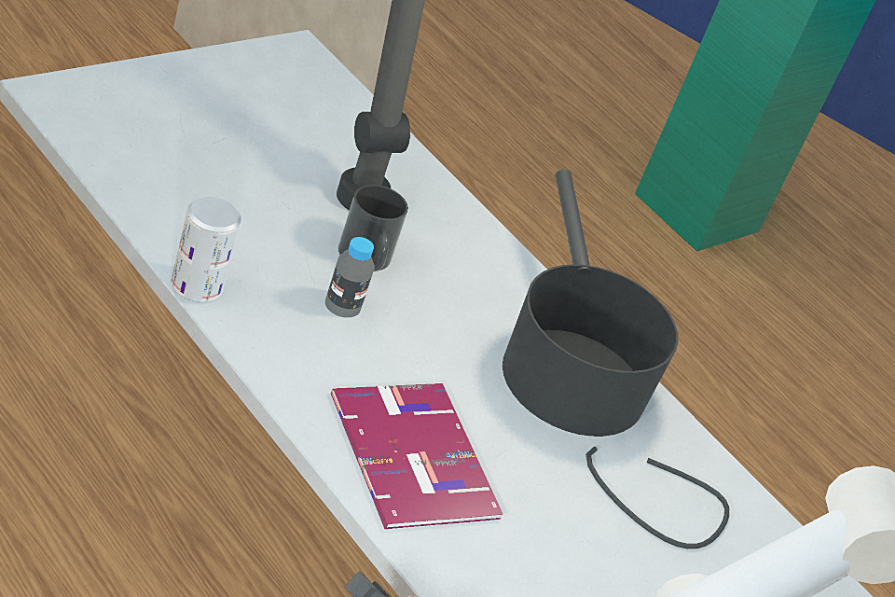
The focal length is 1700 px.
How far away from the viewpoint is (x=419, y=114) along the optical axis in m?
3.861

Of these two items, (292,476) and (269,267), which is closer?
(269,267)

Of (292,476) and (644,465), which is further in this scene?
(292,476)

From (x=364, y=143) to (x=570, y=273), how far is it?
32.9 cm

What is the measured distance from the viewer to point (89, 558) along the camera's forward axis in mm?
2652

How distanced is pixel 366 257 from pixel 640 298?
1.195ft

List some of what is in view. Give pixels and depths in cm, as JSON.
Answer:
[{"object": "pot", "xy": [593, 333], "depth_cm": 226.8}, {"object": "can", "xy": [205, 249], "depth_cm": 205.7}]

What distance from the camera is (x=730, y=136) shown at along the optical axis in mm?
3600

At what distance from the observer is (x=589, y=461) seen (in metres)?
2.087

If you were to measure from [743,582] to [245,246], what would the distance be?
867 mm

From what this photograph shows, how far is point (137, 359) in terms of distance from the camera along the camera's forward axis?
3.013 meters

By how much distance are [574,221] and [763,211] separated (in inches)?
65.59

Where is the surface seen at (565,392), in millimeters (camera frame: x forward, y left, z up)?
(2089, -145, -115)

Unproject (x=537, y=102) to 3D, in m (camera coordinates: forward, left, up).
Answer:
(4.042, -0.214, 0.466)

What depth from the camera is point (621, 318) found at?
223.8 cm

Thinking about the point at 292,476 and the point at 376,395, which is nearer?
the point at 376,395

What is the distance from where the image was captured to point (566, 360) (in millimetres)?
2063

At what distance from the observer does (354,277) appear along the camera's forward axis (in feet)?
6.986
